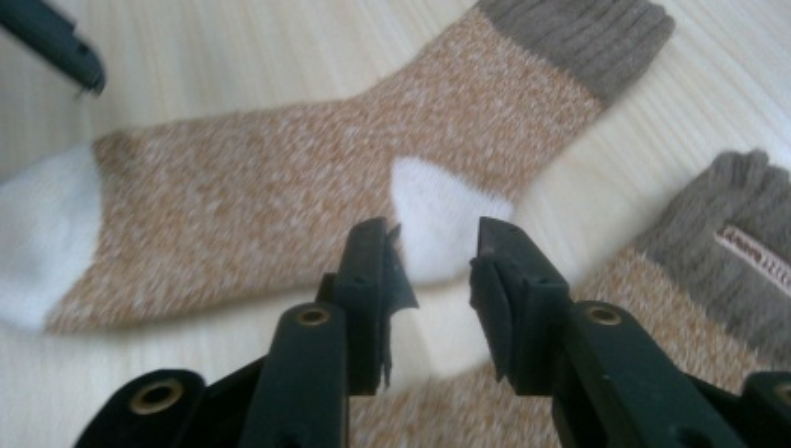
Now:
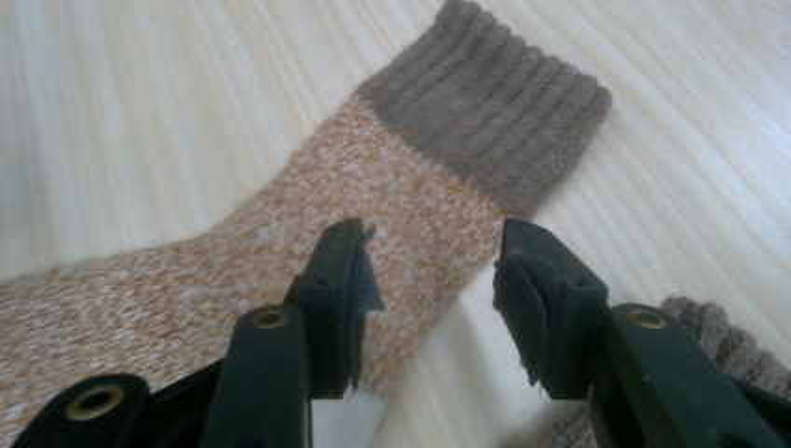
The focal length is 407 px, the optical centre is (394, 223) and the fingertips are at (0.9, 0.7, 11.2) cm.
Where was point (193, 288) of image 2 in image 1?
[354, 128]
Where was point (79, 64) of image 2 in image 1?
out of view
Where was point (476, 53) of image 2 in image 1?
out of view
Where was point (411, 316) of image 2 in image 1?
[528, 155]
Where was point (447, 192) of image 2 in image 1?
[549, 79]
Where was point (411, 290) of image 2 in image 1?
[525, 142]
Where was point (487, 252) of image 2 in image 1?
[579, 125]
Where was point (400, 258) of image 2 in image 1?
[514, 121]
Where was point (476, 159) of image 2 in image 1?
[573, 56]
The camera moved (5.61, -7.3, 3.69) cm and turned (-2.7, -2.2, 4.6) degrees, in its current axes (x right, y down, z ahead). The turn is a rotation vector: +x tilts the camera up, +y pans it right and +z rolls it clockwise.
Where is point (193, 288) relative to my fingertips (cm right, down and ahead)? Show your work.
Match in image 1: (354, 128)
Lens distortion: small
Corrected for the turn = (354, 128) rotated by (2.7, 2.2, -4.6) degrees = (361, 111)
Parallax in y = 111 − 288 = -177 px
Pixels from centre = 111 − 223 = -112 px
Depth = (focal length × move down − pixels from centre × move ahead) / parallax = (407 × (-7.3) − (-112) × 3.69) / (-177) = (-2971.1 − (-413.28)) / (-177) = -2557.82 / (-177) = 14.5 cm
Right of the camera = (x − centre x) × depth / focal length = (193 − 394) × 14.5 / 407 = -7.2 cm
Down from the camera = (y − centre y) × depth / focal length = (288 − 223) × 14.5 / 407 = 2.3 cm
Offset = (right, down, depth) − fingertips = (-7.2, 2.3, 14.5) − (0.9, 0.7, 11.2) = (-8.1, 1.6, 3.3) cm
Would closing now pinch that exact spot? no
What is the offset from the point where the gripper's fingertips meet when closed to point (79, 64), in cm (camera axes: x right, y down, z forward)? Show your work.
Match in image 1: out of view, so can't triangulate
Depth ≈ 19.5 cm
Right of the camera ≈ -15.3 cm
Down from the camera ≈ -7.7 cm
Offset = (right, down, depth) − fingertips = (-15.3, -7.7, 19.5) − (0.9, 0.7, 11.2) = (-16.2, -8.4, 8.3) cm
Would closing now pinch that exact spot? no
